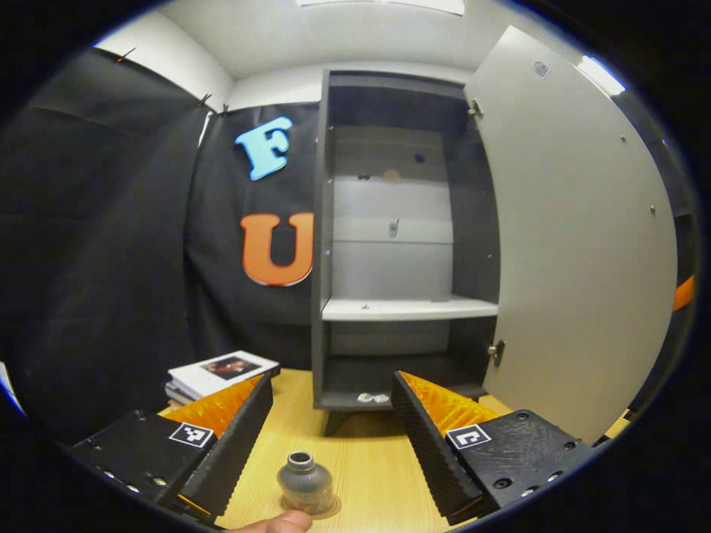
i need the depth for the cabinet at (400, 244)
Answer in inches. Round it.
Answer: approximately 26 inches
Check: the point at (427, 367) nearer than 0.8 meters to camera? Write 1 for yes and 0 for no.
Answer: 1
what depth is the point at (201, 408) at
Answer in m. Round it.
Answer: approximately 0.08 meters
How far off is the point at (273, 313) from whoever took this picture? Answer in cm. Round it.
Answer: approximately 80 centimeters
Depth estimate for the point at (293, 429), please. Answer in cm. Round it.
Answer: approximately 42 centimeters
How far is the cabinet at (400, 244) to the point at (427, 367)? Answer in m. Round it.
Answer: approximately 0.37 meters
